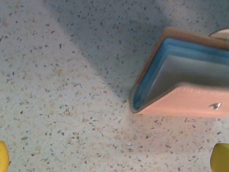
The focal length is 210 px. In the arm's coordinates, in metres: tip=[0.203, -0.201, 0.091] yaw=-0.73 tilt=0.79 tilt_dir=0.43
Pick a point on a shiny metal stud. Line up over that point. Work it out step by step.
Shiny metal stud: at (215, 105)
Where the gripper would land: (71, 142)
Error right in the picture ≈ 0.101 m
Error up in the picture ≈ 0.029 m
Picture right, in the arm's axes = (cos(yaw), sin(yaw)) = (cos(-0.73), sin(-0.73)) = (0.745, -0.667)
Picture up, in the arm's axes = (-sin(yaw), cos(yaw)) = (0.667, 0.745)
Move = error right * picture right + error up * picture up = 0.101 * (0.745, -0.667) + 0.029 * (0.667, 0.745) = (0.095, -0.046) m
Target = tip + move = (0.203, -0.201) + (0.095, -0.046) = (0.298, -0.247) m
Length of the move = sqrt(0.095^2 + (-0.046)^2) = 0.106 m
Lined up before moving (within 0.02 m)? 0.106 >= 0.02, so no
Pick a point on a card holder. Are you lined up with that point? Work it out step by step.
Card holder: at (190, 103)
Where the gripper would land: (71, 142)
Error right in the picture ≈ 0.080 m
Error up in the picture ≈ 0.031 m
Picture right, in the arm's axes = (cos(yaw), sin(yaw)) = (cos(-0.73), sin(-0.73)) = (0.745, -0.667)
Picture up, in the arm's axes = (-sin(yaw), cos(yaw)) = (0.667, 0.745)
Move = error right * picture right + error up * picture up = 0.080 * (0.745, -0.667) + 0.031 * (0.667, 0.745) = (0.080, -0.030) m
Target = tip + move = (0.203, -0.201) + (0.080, -0.030) = (0.283, -0.231) m
Length of the move = sqrt(0.080^2 + (-0.030)^2) = 0.085 m
Lined up (within 0.02 m)? 0.085 >= 0.02, so no
